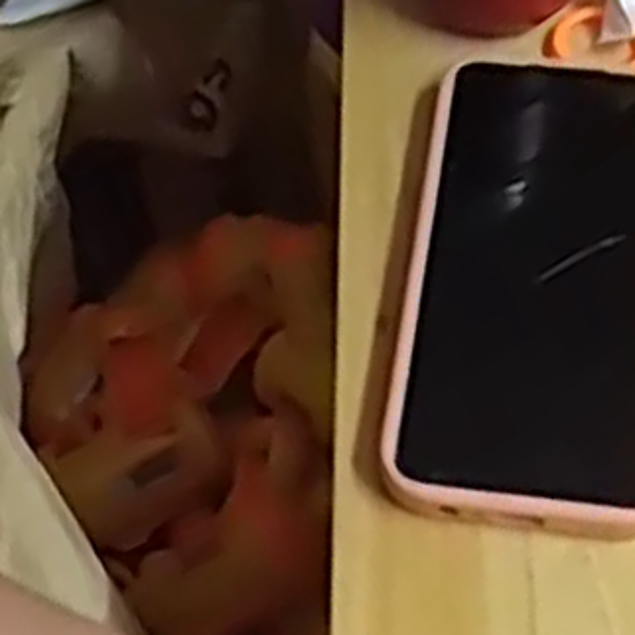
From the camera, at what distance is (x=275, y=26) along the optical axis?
2.728 feet

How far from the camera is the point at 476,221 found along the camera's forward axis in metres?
0.699

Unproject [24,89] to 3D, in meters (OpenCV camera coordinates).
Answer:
(-0.131, -0.102, 0.639)

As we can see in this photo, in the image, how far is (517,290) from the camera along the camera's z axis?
0.928 metres

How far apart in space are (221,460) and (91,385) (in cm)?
9.3

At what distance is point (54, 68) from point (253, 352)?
0.824 feet

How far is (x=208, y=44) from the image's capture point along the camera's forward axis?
2.656 feet

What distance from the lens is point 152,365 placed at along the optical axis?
2.826ft

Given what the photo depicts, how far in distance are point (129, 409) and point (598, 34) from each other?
447 millimetres

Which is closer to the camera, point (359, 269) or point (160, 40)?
point (359, 269)

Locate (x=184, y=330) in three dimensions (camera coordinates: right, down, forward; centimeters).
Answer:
(-8.0, 0.8, 86.3)

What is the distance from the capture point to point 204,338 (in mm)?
862

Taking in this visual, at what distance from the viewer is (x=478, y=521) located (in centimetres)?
38.4

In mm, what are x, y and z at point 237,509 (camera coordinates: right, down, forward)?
(-47, 112, 840)

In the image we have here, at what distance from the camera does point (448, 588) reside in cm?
38.0

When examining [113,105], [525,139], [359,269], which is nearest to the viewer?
[359,269]

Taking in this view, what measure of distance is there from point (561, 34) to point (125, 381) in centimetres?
44.0

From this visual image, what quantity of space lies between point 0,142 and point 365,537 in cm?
31.0

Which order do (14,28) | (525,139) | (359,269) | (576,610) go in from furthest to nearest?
(14,28)
(525,139)
(359,269)
(576,610)

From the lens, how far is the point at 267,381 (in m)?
0.852

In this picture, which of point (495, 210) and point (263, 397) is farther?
point (263, 397)

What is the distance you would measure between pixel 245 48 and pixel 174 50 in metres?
0.048

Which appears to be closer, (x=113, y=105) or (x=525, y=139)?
(x=525, y=139)
